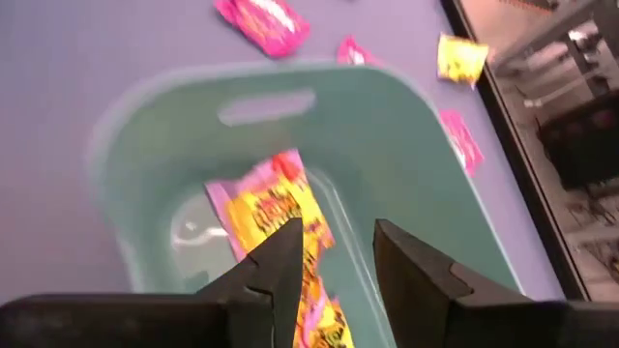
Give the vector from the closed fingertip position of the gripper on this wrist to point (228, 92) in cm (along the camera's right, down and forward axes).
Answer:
(-5.1, -5.9, 4.2)

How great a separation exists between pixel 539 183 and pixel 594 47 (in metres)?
2.560

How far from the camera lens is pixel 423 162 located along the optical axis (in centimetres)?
20.8

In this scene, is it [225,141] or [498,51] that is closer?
[225,141]

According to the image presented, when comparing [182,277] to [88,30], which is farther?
[88,30]

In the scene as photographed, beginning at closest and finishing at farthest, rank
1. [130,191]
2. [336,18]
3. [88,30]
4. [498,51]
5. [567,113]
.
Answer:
[130,191] < [88,30] < [336,18] < [567,113] < [498,51]

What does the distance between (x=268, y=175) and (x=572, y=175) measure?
248.0 centimetres

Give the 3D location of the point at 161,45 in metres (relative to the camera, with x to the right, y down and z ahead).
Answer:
(-0.128, -0.109, 0.261)

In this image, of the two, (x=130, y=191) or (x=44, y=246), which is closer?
(x=130, y=191)

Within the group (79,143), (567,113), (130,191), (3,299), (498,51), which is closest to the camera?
(130,191)

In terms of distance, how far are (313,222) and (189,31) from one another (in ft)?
0.663

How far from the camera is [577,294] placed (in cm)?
37.3

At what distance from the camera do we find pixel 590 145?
74.44 inches

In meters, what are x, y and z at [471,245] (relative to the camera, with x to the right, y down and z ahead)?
(0.098, 0.043, 0.192)

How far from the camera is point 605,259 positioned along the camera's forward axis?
79.74 inches

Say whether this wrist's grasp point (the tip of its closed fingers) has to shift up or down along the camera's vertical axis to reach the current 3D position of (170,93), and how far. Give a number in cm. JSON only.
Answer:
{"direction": "up", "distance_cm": 5.3}

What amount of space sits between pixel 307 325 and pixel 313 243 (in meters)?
0.060

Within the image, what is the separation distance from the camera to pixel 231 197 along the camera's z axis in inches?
9.16

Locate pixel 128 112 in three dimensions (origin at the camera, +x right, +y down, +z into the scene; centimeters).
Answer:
(-7.0, -2.4, 11.9)

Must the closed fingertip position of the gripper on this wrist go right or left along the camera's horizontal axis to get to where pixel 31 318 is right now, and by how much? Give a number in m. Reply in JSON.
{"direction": "left", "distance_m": 0.042}

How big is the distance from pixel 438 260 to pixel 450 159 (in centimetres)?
13.4

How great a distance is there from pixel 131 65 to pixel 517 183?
0.460 m

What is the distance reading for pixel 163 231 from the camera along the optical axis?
0.702ft

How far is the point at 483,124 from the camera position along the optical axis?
1.387 ft

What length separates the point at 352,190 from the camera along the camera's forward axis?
0.265 metres

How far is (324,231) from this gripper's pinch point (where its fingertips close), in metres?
0.146

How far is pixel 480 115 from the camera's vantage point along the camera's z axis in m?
0.426
